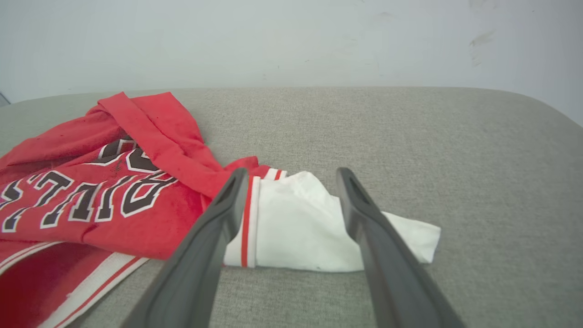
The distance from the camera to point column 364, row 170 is 8.0 in.
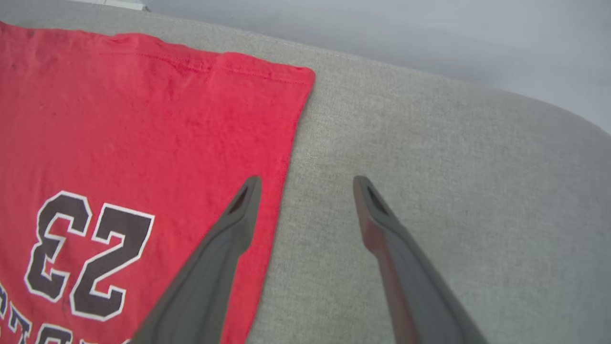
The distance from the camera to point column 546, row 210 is 7.4 in.
